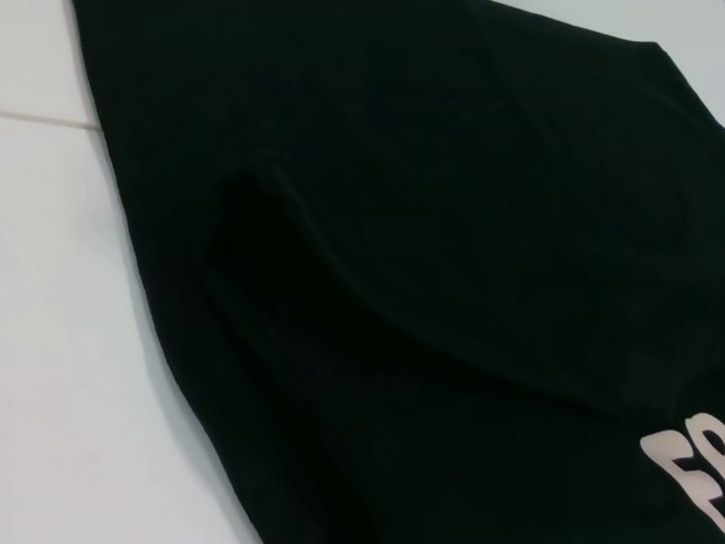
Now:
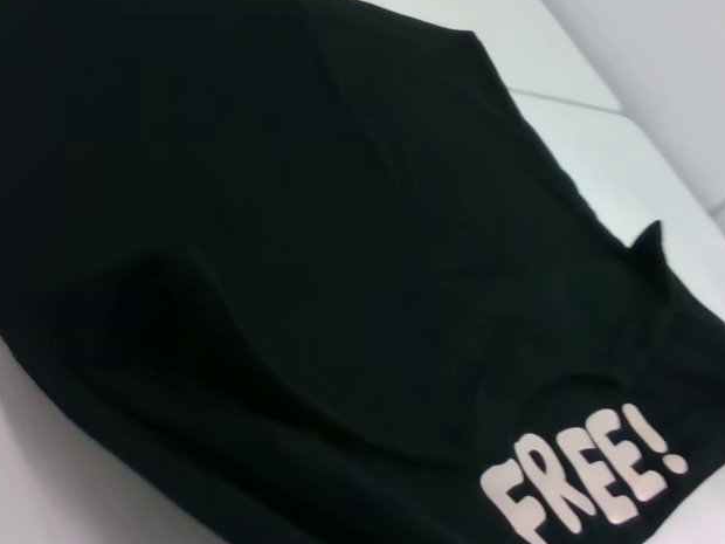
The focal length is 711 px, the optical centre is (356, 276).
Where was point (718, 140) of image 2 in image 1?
out of view
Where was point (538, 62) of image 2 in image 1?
out of view
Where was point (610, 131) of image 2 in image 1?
out of view
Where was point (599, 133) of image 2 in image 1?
out of view
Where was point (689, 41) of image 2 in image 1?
out of view
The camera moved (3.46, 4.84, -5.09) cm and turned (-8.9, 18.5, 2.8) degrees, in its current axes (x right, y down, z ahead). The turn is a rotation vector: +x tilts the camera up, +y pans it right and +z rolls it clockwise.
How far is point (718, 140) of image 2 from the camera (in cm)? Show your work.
Match in image 1: out of view, so can't triangulate
Depth: about 86.8 cm
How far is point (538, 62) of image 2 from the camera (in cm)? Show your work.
Match in image 1: out of view, so can't triangulate
Depth: about 80.3 cm
